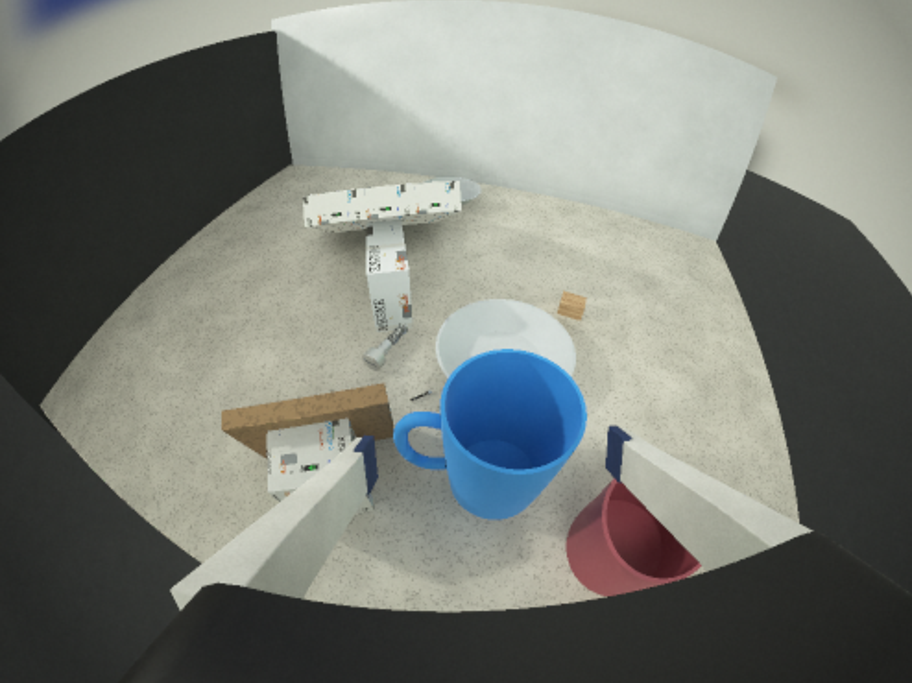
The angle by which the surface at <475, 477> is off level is 88°.
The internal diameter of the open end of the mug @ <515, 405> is 0.083 m.
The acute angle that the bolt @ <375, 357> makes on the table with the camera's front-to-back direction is 29°.
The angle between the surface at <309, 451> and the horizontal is 0°.
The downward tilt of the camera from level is 48°.
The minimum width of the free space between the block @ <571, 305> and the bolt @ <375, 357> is 0.178 m.
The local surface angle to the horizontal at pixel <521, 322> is 35°.
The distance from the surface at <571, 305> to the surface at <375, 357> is 0.230 m.
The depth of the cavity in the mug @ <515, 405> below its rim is 0.113 m.
